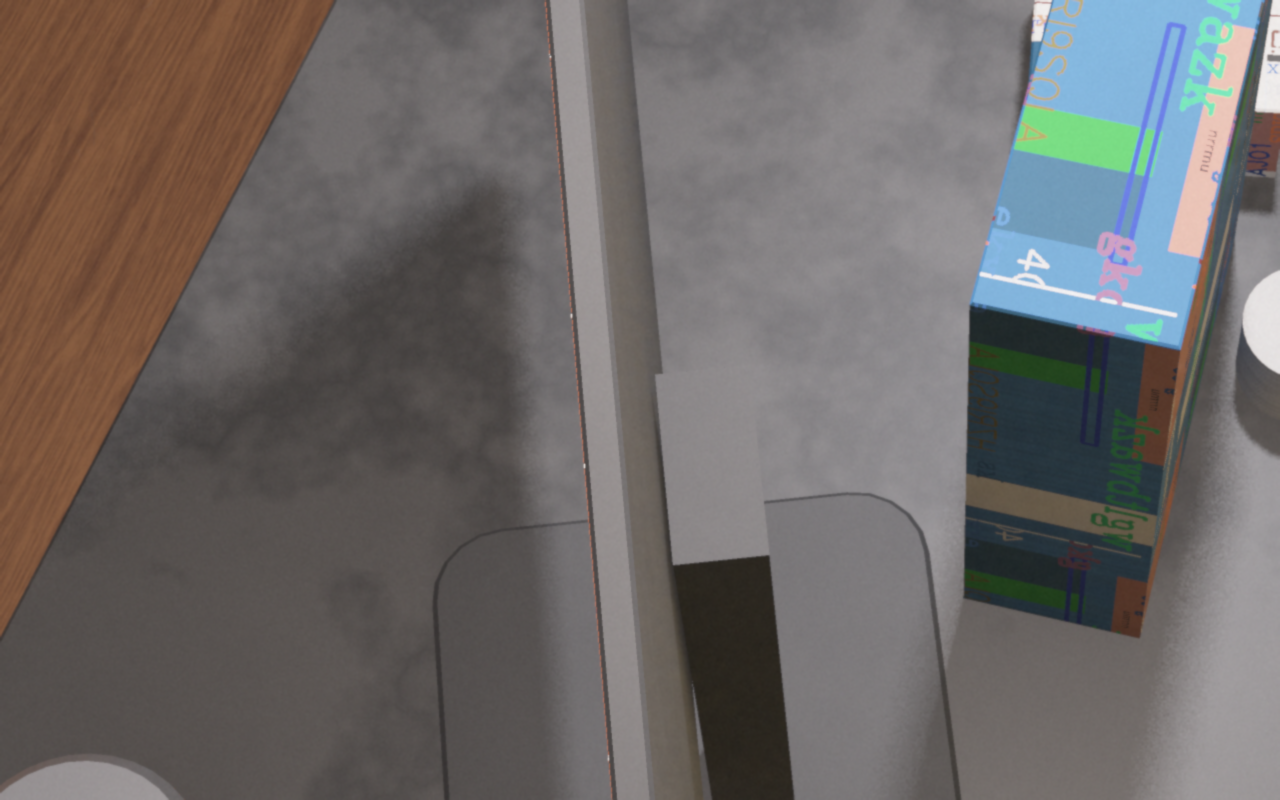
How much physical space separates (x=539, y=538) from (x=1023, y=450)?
202 millimetres

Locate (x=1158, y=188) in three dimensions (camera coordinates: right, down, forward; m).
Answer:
(0.149, -0.061, 1.028)

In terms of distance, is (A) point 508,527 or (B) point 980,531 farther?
(A) point 508,527

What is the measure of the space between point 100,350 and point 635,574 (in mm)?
1451

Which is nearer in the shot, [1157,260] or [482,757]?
[1157,260]

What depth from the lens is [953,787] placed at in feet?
3.851

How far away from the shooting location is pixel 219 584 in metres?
1.236

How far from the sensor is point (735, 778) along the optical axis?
42.12 inches

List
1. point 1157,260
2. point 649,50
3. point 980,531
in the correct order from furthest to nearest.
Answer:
point 649,50, point 980,531, point 1157,260

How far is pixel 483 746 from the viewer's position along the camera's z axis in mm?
1192

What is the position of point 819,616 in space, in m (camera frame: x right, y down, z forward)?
(0.060, 0.073, 1.203)

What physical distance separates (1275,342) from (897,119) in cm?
17.1

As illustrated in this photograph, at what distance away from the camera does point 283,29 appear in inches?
86.35

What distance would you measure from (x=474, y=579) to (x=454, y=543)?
0.073 ft

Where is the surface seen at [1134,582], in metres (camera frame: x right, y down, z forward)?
(0.160, 0.059, 1.160)

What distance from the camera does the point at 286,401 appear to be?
1.265 meters

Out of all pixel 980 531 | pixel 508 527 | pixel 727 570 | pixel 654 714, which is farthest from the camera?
pixel 508 527

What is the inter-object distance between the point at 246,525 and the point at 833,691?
0.706 feet

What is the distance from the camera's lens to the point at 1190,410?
120.1 cm

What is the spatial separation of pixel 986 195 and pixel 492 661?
9.79 inches

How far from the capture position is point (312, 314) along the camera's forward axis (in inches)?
50.35

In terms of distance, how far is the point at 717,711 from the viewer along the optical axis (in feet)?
3.342

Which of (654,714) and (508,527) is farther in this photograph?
(508,527)
